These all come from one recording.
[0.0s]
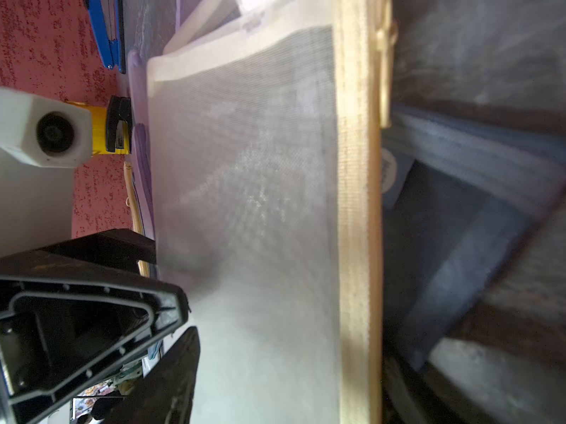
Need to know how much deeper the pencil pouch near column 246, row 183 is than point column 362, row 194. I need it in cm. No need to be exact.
How much farther the pencil pouch near column 246, row 183 is than point column 362, row 194 from the camera: 3 cm.
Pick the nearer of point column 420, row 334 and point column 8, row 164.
Looking at point column 420, row 334 and point column 8, row 164, what sits nearer the lens is point column 420, row 334.
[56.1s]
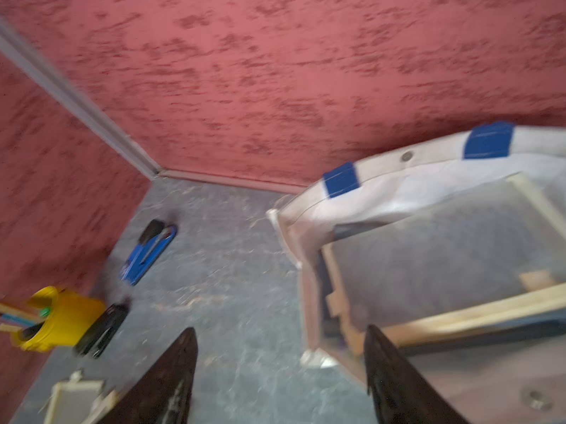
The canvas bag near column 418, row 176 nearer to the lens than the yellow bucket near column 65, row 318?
Yes.
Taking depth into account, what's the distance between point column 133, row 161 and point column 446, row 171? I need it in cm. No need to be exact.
The estimated distance from point column 446, row 171 to point column 133, row 161 is 77 cm.
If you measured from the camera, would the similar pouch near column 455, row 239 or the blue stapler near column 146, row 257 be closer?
Comparing the similar pouch near column 455, row 239 with the blue stapler near column 146, row 257, the nearer to the camera is the similar pouch.
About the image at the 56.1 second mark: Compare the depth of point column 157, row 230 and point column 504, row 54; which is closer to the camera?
Between point column 157, row 230 and point column 504, row 54, the lens is nearest to point column 504, row 54.
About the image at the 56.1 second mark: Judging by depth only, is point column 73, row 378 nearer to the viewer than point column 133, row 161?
Yes.
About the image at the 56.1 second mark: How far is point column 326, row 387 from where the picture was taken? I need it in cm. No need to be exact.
Measured from the camera, point column 326, row 387 is 37 cm away.
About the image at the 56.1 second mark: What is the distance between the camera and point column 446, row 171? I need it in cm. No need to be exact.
From where the picture was taken, point column 446, row 171 is about 26 cm away.
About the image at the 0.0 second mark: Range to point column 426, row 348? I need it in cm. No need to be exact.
In camera coordinates, point column 426, row 348 has a depth of 8 cm.
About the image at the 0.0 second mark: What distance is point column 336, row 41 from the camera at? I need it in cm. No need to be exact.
Along the camera's viewing axis, point column 336, row 41 is 7 cm out.
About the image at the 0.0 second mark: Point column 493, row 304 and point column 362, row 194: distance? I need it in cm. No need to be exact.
The segment joining point column 493, row 304 and point column 362, row 194 has a length of 5 cm.
